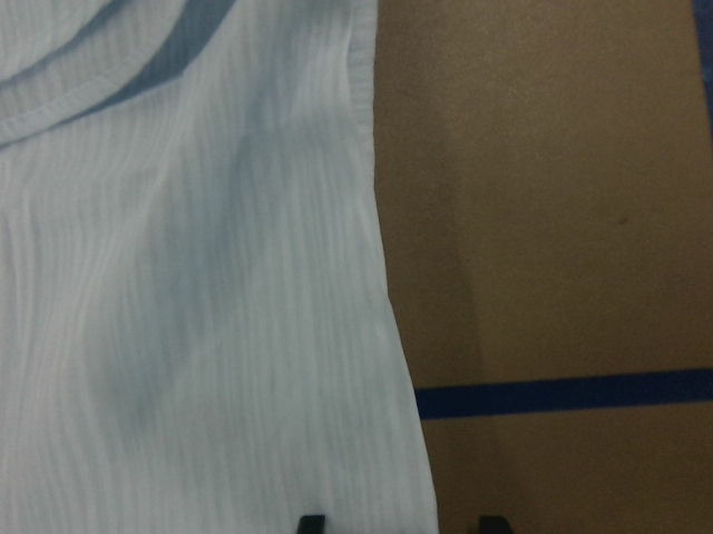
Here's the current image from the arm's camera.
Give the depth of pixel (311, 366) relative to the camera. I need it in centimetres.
16.2 centimeters
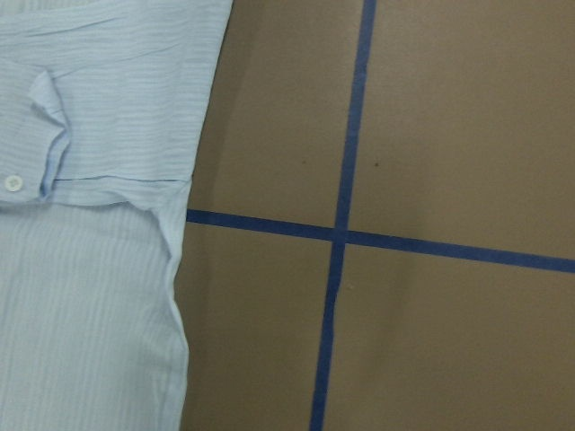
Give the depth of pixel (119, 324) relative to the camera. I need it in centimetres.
30.4 centimeters
